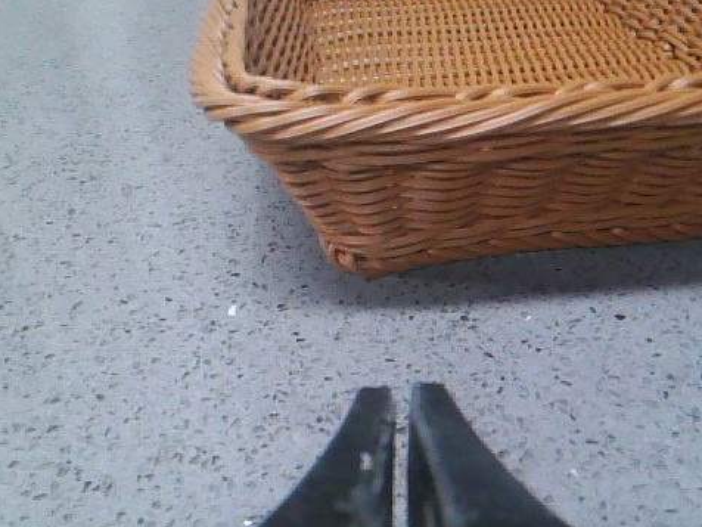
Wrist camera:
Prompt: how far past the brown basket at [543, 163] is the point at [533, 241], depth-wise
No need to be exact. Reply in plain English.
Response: It's 36 mm deeper.

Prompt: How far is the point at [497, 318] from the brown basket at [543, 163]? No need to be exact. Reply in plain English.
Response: I'd say 48 mm.

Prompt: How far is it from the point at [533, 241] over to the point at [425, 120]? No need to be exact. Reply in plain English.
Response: Roughly 70 mm in a straight line.

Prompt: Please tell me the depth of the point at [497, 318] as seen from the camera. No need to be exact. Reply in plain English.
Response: It's about 205 mm away.

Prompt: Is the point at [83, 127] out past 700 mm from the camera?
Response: No.

